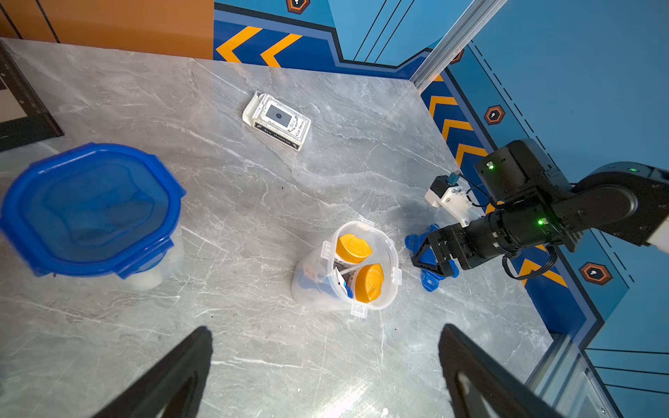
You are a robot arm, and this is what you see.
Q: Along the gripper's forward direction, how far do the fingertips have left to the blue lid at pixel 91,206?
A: 70 mm.
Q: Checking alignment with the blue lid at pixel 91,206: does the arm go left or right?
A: For the blue lid at pixel 91,206, it's left.
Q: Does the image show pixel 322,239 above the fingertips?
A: Yes.
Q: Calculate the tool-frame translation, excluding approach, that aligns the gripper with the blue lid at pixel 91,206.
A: Move the gripper 149 mm left and 20 mm up.
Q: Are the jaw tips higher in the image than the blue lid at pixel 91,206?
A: No.
